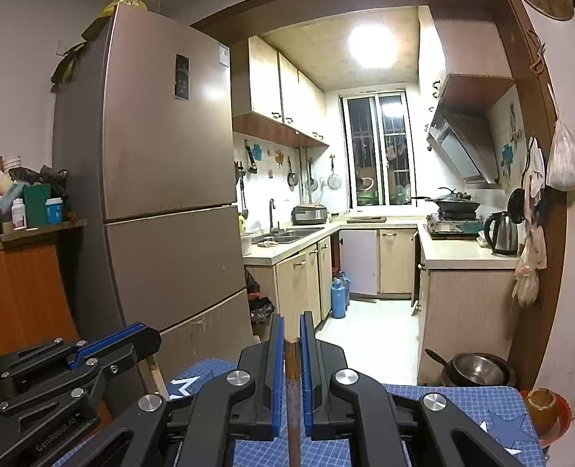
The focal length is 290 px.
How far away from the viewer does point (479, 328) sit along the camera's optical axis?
1130mm

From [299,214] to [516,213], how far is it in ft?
7.378

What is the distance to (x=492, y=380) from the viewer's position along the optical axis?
946mm

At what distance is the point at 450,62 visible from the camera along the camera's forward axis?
101.8cm

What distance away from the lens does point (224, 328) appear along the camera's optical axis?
1.026 m

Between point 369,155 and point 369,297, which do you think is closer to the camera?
point 369,297

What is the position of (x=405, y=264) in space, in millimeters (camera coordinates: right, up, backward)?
(1117, -291, -2568)

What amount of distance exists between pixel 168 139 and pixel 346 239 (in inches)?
88.04

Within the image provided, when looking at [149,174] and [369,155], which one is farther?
[369,155]

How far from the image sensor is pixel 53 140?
34.99 inches

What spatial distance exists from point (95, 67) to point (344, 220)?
2630 mm

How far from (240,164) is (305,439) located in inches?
82.17

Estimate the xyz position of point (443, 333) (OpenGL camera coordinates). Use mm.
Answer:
(769, -485, -1213)

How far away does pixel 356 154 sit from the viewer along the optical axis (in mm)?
3180

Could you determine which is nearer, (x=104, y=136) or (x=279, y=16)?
(x=104, y=136)

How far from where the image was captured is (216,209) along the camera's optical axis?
3.306 ft

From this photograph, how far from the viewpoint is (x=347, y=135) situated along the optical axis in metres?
3.157

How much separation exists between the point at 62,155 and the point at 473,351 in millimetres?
2034

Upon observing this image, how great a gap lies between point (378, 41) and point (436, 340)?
7.028 feet

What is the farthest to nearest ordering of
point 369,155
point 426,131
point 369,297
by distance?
point 369,155 > point 369,297 > point 426,131

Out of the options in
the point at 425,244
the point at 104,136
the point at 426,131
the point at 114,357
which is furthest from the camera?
the point at 426,131

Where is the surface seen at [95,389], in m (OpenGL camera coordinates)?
(-0.088, -0.070, -0.096)

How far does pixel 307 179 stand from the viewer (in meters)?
3.283
